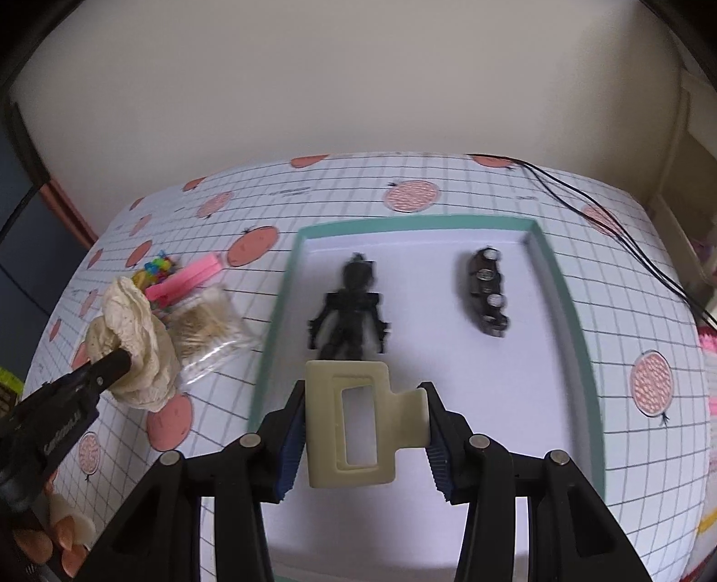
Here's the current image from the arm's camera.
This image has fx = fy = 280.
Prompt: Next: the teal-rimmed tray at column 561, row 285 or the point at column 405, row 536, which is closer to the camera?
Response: The point at column 405, row 536

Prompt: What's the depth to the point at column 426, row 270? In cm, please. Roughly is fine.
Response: 24 centimeters

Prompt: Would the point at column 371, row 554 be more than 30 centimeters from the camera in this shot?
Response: No

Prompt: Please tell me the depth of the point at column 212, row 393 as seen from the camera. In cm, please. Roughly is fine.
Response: 21 centimeters

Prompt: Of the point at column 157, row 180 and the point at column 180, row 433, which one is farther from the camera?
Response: The point at column 157, row 180

